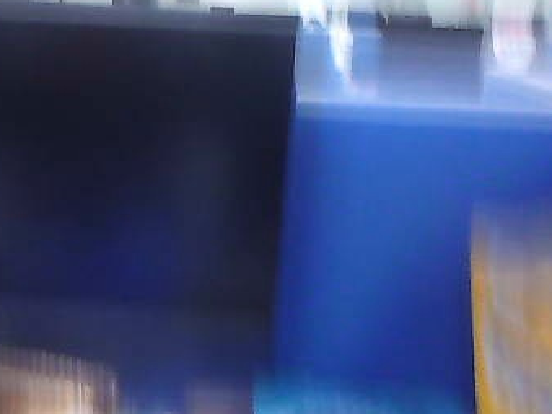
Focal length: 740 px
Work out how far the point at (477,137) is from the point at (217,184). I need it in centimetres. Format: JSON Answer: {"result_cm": 24.2}
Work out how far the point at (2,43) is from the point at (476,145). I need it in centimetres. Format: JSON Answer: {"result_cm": 43.0}
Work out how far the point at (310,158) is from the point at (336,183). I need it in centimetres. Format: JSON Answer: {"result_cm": 3.5}
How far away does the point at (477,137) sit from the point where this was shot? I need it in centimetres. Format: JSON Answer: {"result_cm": 68.8}
